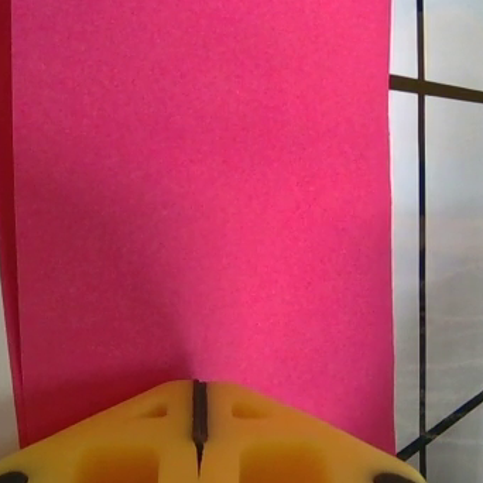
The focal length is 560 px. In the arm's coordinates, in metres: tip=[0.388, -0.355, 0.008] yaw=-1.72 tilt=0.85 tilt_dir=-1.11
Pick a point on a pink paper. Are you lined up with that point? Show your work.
Pink paper: pixel (201, 61)
Spot straight below the gripper: (182, 403)
Offset right in the image ≈ 0.003 m
Offset up in the image ≈ 0.059 m
Image right, in the arm's axes = (cos(yaw), sin(yaw)) = (cos(-1.72), sin(-1.72)) = (-0.149, -0.989)
Image up, in the arm's axes = (-sin(yaw), cos(yaw)) = (0.989, -0.149)
Move = offset right × image right + offset up × image up = 0.003 × (-0.149, -0.989) + 0.059 × (0.989, -0.149) = (0.058, -0.012) m
Goal = tip + move = (0.388, -0.355) + (0.058, -0.012) = (0.446, -0.367) m
Distance to move = √(0.058² + (-0.012)²) = 0.059 m
Lined up (within 0.02 m)? 0.059 ≥ 0.02, so no
